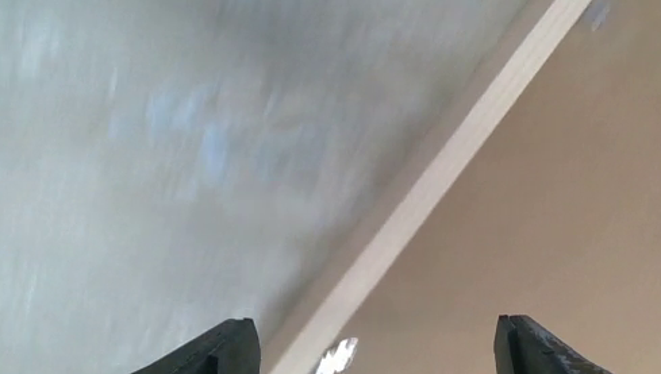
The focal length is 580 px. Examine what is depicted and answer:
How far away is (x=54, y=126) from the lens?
21.6 cm

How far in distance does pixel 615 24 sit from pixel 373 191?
0.472ft

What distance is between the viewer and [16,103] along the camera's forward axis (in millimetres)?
211

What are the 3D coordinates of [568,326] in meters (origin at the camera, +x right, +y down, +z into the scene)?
(0.130, 0.076, 0.299)

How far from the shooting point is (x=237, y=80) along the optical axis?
22.9cm

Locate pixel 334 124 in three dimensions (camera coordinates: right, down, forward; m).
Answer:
(0.003, -0.025, 0.242)

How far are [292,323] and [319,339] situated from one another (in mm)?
16

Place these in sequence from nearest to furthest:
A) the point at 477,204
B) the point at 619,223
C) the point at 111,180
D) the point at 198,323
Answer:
1. the point at 111,180
2. the point at 198,323
3. the point at 477,204
4. the point at 619,223

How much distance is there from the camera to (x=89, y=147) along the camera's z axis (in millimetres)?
220

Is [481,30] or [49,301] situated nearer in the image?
[49,301]

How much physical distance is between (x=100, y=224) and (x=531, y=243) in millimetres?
192

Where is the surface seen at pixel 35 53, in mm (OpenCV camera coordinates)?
(-96, -44, 210)

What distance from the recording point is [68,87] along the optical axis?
0.214 meters

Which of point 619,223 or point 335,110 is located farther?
point 619,223

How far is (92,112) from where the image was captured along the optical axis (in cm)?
21.8

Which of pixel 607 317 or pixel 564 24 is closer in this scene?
pixel 564 24

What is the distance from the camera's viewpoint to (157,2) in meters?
0.216

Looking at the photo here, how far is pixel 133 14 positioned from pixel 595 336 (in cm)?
27.5

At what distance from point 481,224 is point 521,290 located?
4.5 centimetres

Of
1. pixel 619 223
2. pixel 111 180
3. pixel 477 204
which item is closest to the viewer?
pixel 111 180

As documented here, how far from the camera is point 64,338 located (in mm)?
232

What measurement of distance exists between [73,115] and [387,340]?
161mm

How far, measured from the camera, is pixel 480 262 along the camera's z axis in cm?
27.3
